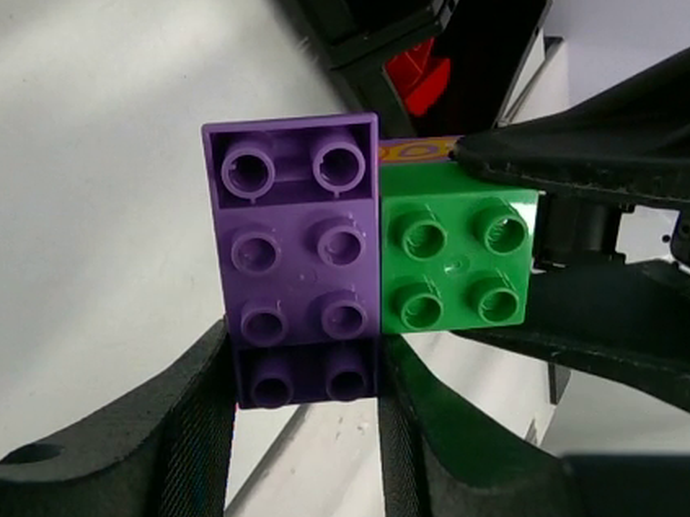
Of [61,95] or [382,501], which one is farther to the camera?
[382,501]

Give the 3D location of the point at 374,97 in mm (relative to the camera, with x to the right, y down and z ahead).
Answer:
(18, -99, 393)

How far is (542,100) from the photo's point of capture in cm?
73.9

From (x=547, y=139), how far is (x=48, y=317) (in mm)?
230

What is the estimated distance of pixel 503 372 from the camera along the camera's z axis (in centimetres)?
82.8

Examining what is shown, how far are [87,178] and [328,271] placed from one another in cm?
19.6

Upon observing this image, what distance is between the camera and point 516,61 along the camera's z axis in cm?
46.5

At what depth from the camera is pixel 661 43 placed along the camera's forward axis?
715mm

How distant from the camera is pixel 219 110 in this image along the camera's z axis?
338 mm

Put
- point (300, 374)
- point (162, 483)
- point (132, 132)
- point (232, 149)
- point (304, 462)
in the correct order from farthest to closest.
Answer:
point (304, 462), point (132, 132), point (300, 374), point (232, 149), point (162, 483)

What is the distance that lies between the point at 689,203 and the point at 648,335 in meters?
0.038

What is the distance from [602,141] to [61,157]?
8.75 inches

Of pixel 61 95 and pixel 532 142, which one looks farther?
pixel 61 95

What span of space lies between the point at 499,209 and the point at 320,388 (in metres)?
0.052

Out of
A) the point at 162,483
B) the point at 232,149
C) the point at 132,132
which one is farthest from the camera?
the point at 132,132

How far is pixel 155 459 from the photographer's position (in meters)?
0.078

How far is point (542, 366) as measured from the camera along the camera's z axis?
97.6cm

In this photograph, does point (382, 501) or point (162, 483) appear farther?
point (382, 501)

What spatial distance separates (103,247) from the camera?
0.293m

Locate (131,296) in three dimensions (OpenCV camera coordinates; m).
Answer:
(-0.105, 0.018, 0.310)

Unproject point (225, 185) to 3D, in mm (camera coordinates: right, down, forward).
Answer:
(-21, -13, 112)

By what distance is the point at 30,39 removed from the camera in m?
0.248

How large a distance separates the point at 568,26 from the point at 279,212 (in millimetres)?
744
